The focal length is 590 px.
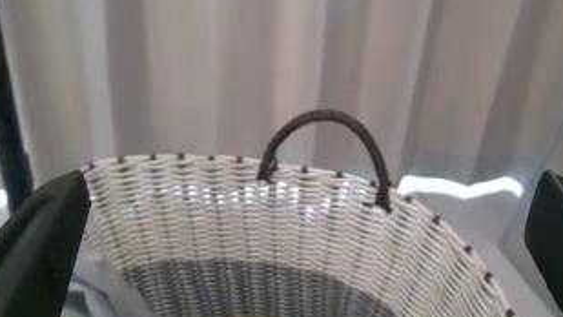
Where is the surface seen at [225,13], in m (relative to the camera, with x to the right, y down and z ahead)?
(-0.112, -0.280, 1.173)

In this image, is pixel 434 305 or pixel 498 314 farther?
pixel 434 305

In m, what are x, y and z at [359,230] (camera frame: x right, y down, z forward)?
(0.084, 0.079, 0.640)

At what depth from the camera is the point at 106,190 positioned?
67.2 centimetres

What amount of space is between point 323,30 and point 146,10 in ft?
1.133

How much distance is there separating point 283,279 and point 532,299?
692mm

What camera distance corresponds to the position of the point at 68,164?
1243mm

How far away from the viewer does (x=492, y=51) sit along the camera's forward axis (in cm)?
130.2

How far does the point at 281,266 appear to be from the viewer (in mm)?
711

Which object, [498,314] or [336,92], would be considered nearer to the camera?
[498,314]

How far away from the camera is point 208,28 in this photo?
1187mm

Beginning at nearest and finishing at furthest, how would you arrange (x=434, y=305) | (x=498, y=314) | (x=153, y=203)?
1. (x=498, y=314)
2. (x=434, y=305)
3. (x=153, y=203)

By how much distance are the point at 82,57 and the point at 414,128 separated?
0.735m

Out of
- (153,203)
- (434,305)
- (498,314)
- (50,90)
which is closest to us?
(498,314)

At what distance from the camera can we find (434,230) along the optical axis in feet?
1.886

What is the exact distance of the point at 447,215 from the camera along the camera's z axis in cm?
141.0

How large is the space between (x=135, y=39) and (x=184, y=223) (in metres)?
0.590

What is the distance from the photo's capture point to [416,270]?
608 mm

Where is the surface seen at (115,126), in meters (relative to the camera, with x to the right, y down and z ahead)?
(-0.345, -0.065, 1.221)

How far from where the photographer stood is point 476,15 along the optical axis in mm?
1253

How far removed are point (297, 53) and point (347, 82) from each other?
0.426 feet

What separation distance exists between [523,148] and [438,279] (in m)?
0.977
